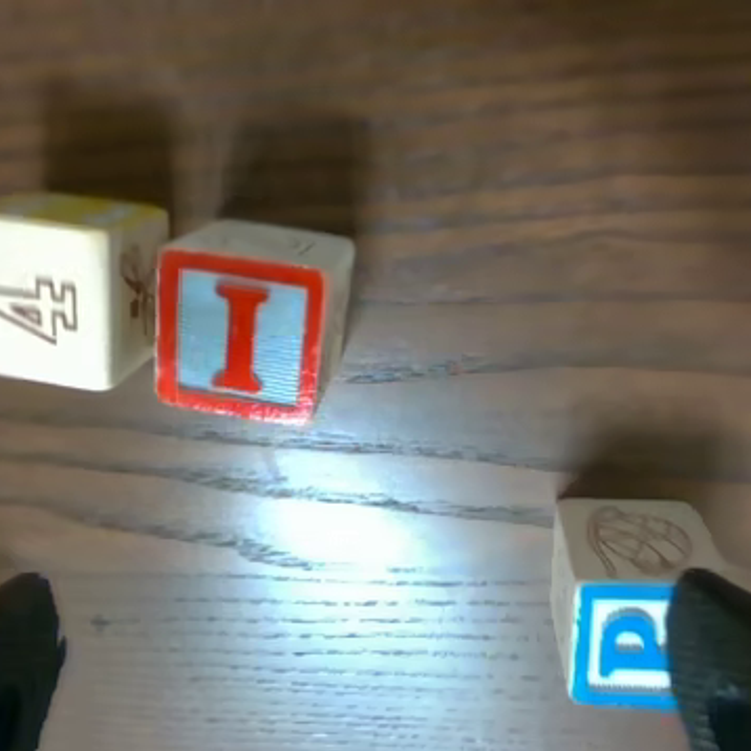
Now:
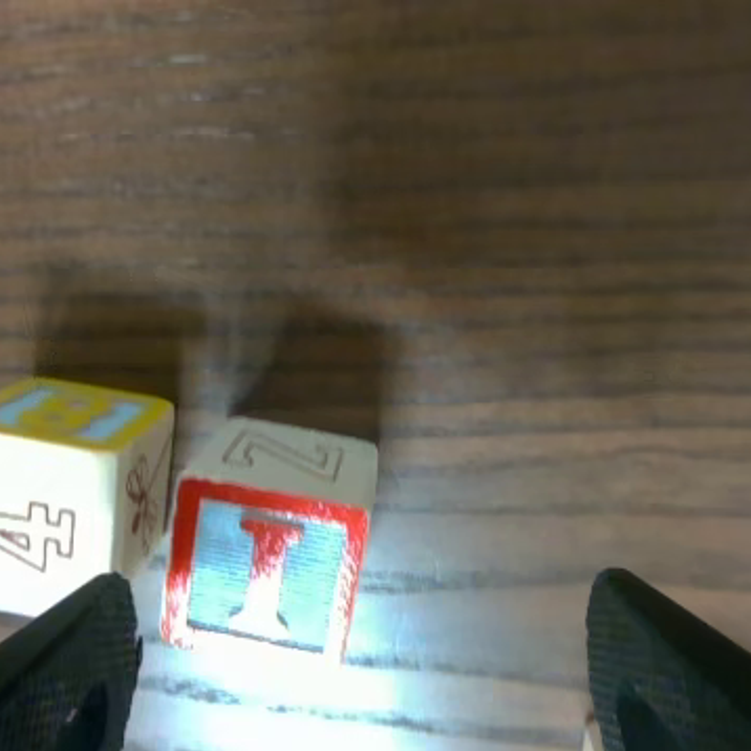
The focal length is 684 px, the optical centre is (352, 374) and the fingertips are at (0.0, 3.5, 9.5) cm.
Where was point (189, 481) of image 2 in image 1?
[169, 252]
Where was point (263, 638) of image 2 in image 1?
[241, 396]
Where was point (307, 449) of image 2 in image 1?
[282, 239]
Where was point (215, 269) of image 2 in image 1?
[195, 78]
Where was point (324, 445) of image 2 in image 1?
[299, 237]
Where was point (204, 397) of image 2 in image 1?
[194, 204]
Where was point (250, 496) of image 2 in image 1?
[223, 264]
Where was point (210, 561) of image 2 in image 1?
[193, 327]
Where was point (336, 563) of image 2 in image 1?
[302, 325]
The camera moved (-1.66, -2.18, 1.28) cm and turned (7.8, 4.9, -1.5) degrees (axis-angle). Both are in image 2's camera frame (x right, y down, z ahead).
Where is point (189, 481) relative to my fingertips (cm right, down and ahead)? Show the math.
Same point in image 1: (169, 252)
Lens distortion: small
Without the rotation = (169, 252) rotated by (-7.8, -4.9, 1.5) degrees = (110, 339)
Shift in y = 339 - 481 = -142 px
Pixels from centre = 339 - 374 = -35 px
Depth = (focal length * move down - pixels from centre * move ahead) / shift = (684 * (-2.18) - (-35) * 1.28) / (-142) = (-1491.12 - (-44.8)) / (-142) = -1446.32 / (-142) = 10.2 cm
Right of the camera = (x - centre x) * depth / focal length = (189 - 352) * 10.2 / 684 = -2.4 cm
Down from the camera = (y - centre y) * depth / focal length = (481 - 374) * 10.2 / 684 = 1.6 cm
From the fingertips = (right, down, depth) - fingertips = (-2.4, 1.6, 10.2) - (0.0, 3.5, 9.5) = (-2.4, -1.9, 0.7) cm
Would the fingertips close on that exact spot? maybe
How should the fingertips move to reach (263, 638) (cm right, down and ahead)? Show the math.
Same point in image 1: (241, 396)
Lens distortion: small
Without the rotation = (241, 396) rotated by (-7.8, -4.9, 1.5) degrees = (176, 488)
Shift in y = 488 - 638 = -150 px
Pixels from centre = 488 - 374 = 114 px
Depth = (focal length * move down - pixels from centre * move ahead) / shift = (684 * (-2.18) - 114 * 1.28) / (-150) = (-1491.12 - 145.92) / (-150) = -1637.04 / (-150) = 10.9 cm
Right of the camera = (x - centre x) * depth / focal length = (263 - 352) * 10.9 / 684 = -1.4 cm
Down from the camera = (y - centre y) * depth / focal length = (638 - 374) * 10.9 / 684 = 4.2 cm
From the fingertips = (right, down, depth) - fingertips = (-1.4, 4.2, 10.9) - (0.0, 3.5, 9.5) = (-1.4, 0.7, 1.4) cm
Would the fingertips close on that exact spot? maybe
